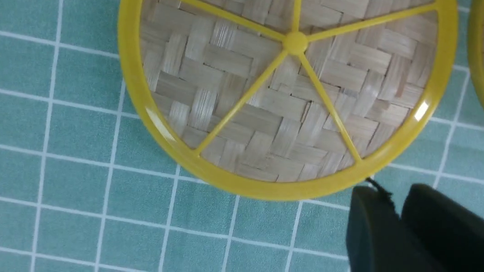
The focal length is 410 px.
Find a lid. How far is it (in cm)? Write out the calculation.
Position in the image: (285, 71)
Edge pixels: (123, 71), (449, 71)
Size in the image = 449 - 123 = 326 px
Real size ≈ 21.6 cm
Depth = focal length × real size / size in the image = 410 × 21.6 / 326 = 27.2 cm
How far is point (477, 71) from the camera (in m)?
0.282
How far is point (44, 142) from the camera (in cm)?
29.9
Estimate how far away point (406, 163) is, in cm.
30.4
